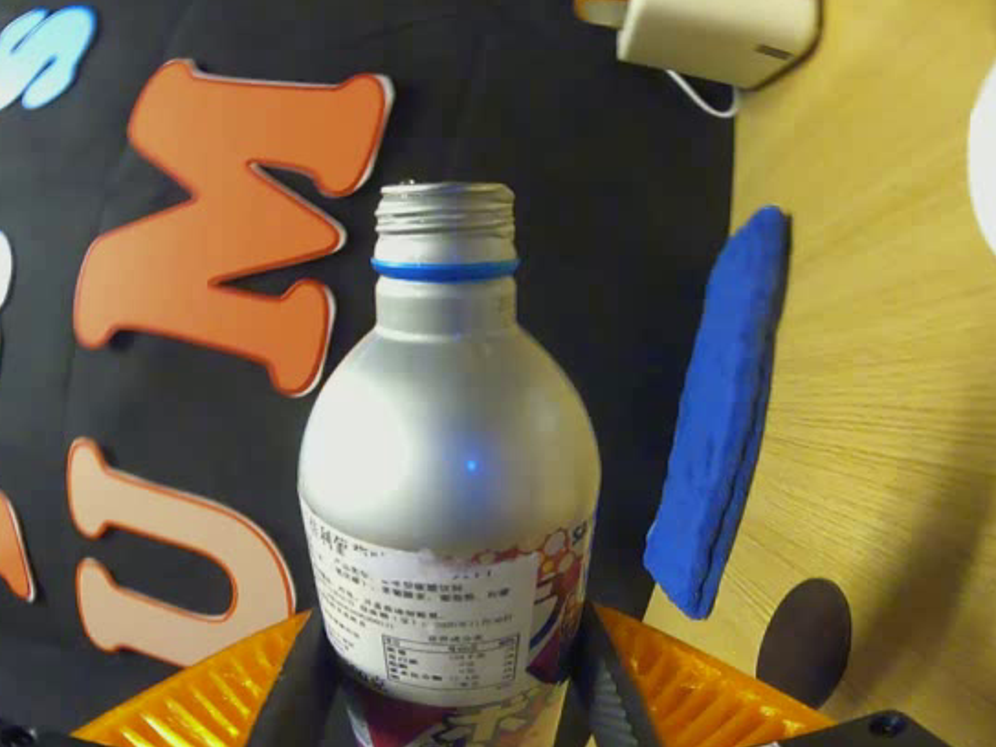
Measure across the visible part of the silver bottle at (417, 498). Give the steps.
Physical size: about 5.4 cm
Edge pixels: (301, 498), (597, 498)
Size in the image = 597 - 301 = 296 px
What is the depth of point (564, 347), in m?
0.512
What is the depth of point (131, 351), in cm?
53.7
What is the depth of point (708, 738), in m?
0.074
